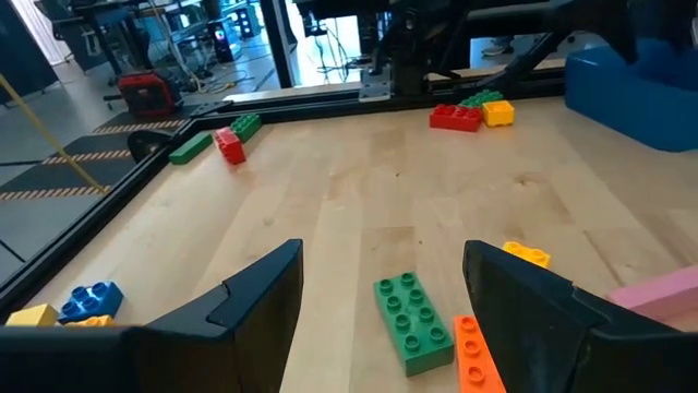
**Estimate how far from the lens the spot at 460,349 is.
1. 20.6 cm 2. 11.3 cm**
1.

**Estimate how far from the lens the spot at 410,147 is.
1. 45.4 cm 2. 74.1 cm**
1.

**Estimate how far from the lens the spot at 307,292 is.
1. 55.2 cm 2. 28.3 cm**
2.

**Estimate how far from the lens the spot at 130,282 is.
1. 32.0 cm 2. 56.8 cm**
1.

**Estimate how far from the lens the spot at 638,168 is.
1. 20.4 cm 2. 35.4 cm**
2.

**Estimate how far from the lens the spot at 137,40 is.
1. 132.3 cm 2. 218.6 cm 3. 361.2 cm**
3.

